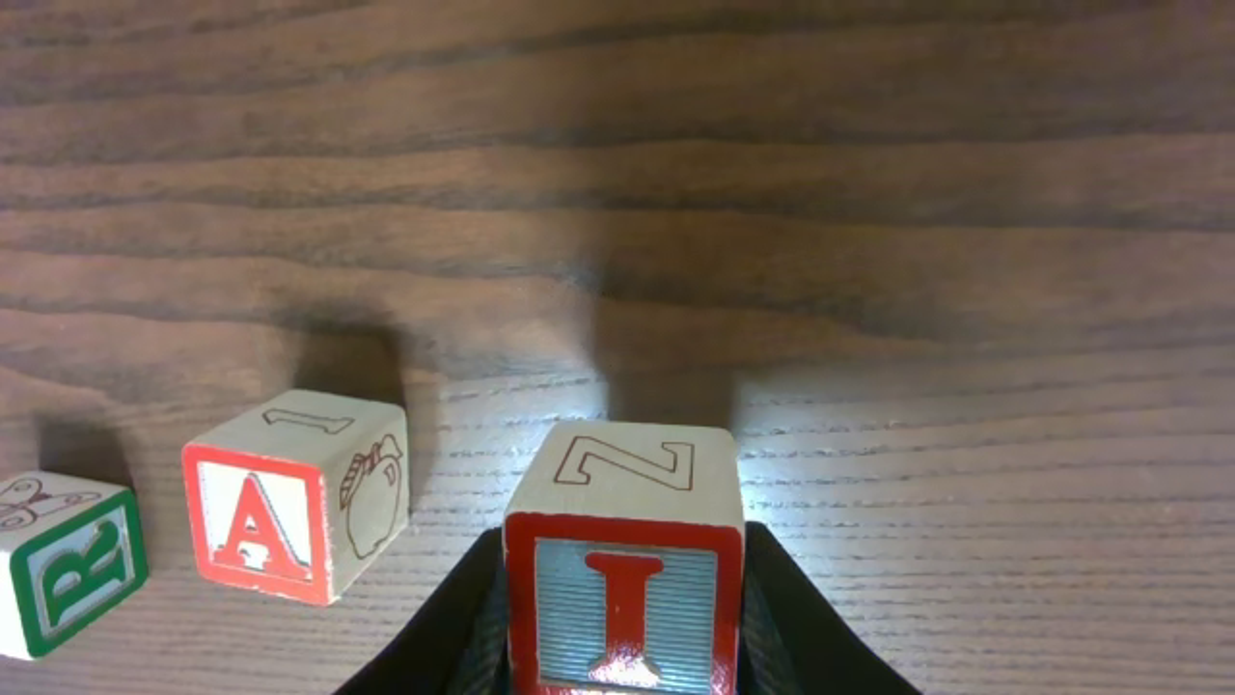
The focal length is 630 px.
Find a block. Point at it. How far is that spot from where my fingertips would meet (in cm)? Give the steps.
Where the fingertips would meet: at (610, 574), depth ≈ 9.5 cm
Block: at (624, 529), depth ≈ 7.7 cm
Ahead = object depth - fingertip depth = 7.7 - 9.5 = -1.8 cm
Right of the fingertips ≈ 0.2 cm
Down from the fingertips ≈ -1.2 cm
Straight-line distance = √(ahead² + right² + down²) = √((-1.8)² + 0.2² + (-1.2)²) = 2.2 cm
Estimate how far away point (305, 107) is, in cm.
12.4
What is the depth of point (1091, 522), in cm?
11.6
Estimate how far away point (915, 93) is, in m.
0.103
